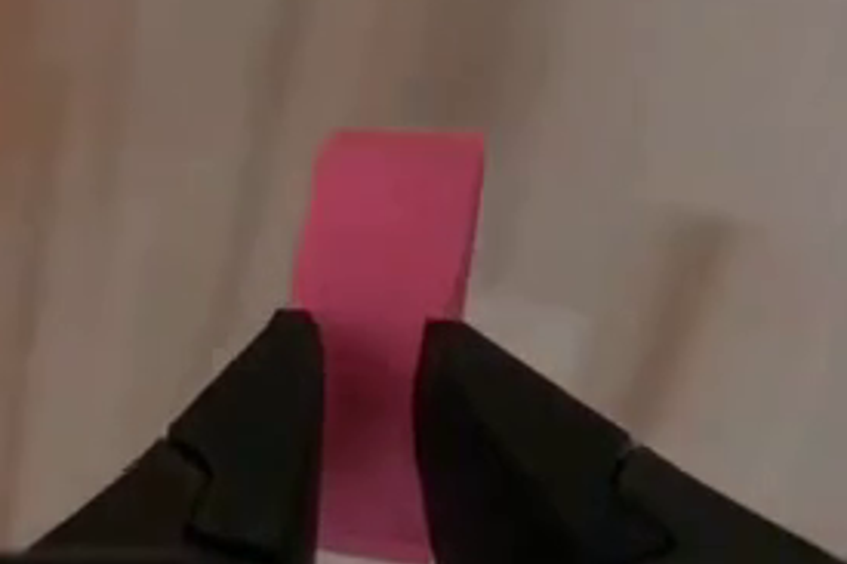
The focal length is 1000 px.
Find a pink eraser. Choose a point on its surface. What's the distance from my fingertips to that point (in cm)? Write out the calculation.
Where the fingertips would meet: at (385, 371), depth ≈ 11.0 cm
Pink eraser: at (392, 282), depth ≈ 10.9 cm
Ahead = object depth - fingertip depth = 10.9 - 11.0 = -0.1 cm
Right of the fingertips ≈ 0.1 cm
Down from the fingertips ≈ -1.0 cm
Straight-line distance = √(ahead² + right² + down²) = √((-0.1)² + 0.1² + (-1.0)²) = 1.0 cm
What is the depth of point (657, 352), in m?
0.208
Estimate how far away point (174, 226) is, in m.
0.202
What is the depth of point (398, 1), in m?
0.189
